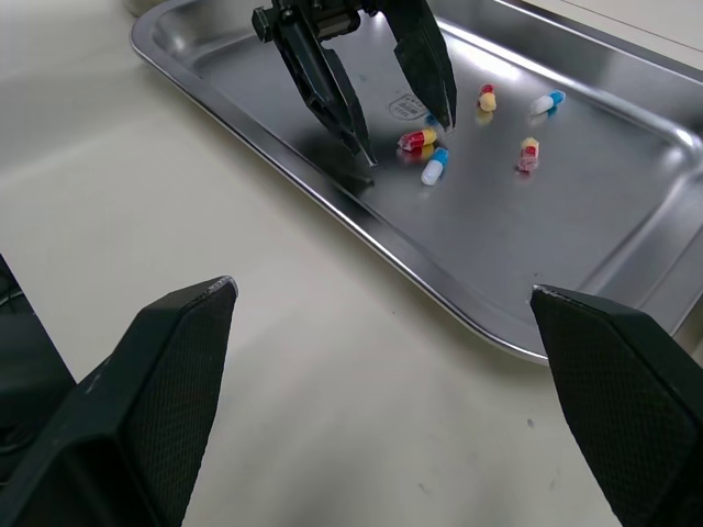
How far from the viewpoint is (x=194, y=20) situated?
10.45 inches

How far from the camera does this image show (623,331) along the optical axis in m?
0.07

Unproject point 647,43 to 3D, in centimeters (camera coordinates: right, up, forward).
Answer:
(21.9, 16.5, 30.4)

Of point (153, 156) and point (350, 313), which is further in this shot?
point (153, 156)

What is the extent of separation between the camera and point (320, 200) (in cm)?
16.9

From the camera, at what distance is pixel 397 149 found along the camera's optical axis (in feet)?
0.73

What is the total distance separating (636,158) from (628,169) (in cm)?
1.2

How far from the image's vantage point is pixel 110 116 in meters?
0.25

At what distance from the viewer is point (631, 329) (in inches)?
2.76

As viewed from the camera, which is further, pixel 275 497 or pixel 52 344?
pixel 52 344

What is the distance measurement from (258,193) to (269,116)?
58 millimetres

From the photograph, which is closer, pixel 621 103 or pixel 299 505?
pixel 299 505

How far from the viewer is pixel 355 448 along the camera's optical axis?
5.41 inches

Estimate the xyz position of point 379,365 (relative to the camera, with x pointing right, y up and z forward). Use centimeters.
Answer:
(1.1, -3.5, 15.4)

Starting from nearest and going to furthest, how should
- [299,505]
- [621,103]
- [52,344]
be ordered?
1. [299,505]
2. [52,344]
3. [621,103]

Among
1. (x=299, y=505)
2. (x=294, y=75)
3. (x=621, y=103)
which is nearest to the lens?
(x=299, y=505)

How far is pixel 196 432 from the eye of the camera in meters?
0.07

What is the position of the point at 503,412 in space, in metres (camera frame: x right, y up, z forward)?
(0.052, -0.049, 0.143)

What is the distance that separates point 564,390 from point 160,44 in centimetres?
27.0

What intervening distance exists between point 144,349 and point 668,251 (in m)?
0.20

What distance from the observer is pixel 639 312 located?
75mm

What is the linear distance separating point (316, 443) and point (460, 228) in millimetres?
109

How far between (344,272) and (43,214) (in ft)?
0.48
